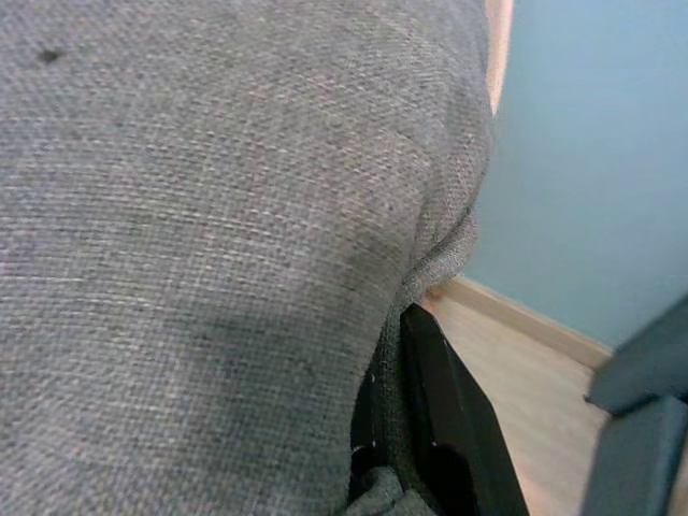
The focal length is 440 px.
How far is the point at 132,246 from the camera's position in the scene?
0.192ft

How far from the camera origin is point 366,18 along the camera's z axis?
0.069 meters

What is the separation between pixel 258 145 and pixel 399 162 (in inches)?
0.83

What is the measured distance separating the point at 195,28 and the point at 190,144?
0.062ft

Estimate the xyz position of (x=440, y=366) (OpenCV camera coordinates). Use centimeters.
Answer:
(1.7, 2.0, 7.7)

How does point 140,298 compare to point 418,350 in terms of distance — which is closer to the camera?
point 140,298

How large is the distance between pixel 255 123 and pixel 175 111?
11 mm

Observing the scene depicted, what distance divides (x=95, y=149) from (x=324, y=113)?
0.032m

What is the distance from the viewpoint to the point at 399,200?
6.7 cm

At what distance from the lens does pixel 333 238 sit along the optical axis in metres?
0.062

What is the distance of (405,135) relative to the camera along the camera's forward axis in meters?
0.067

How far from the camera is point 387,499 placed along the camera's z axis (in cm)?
6.0

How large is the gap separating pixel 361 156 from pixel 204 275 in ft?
0.092

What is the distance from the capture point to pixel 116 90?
6.1 cm

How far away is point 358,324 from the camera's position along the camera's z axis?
0.210 ft

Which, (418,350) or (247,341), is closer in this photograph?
(247,341)

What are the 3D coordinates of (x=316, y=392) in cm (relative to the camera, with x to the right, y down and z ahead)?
(-0.4, 1.9, 6.0)

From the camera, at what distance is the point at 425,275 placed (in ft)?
0.320

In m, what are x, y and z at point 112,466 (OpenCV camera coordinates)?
(-0.029, 0.027, 0.055)

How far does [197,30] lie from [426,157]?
39 millimetres
